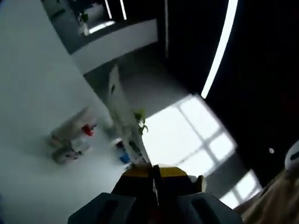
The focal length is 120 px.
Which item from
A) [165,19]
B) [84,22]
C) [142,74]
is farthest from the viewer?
[84,22]

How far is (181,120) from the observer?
8.465ft

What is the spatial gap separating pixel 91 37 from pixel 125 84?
1.45 metres

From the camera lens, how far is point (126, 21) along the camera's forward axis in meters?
2.31

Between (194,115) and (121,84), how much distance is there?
190.2cm

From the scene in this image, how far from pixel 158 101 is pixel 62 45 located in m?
2.28

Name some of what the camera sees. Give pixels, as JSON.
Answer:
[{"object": "thin white sheet", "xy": [122, 114]}, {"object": "table", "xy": [17, 86]}]

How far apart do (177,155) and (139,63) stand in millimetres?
2591

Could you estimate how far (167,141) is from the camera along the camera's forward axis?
2409mm

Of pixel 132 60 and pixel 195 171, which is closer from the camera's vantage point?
pixel 195 171

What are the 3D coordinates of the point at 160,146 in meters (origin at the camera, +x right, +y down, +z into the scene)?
(0.219, 0.680, 2.382)

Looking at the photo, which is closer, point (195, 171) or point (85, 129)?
point (85, 129)

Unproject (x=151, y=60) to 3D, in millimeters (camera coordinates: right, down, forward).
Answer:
(64, -1473, 3305)

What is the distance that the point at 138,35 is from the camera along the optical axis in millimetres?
2469

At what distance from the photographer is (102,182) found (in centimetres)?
43.6

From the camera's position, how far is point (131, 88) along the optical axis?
292.0 centimetres

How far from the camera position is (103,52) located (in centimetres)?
241.5

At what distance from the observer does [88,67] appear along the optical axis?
251.5 centimetres
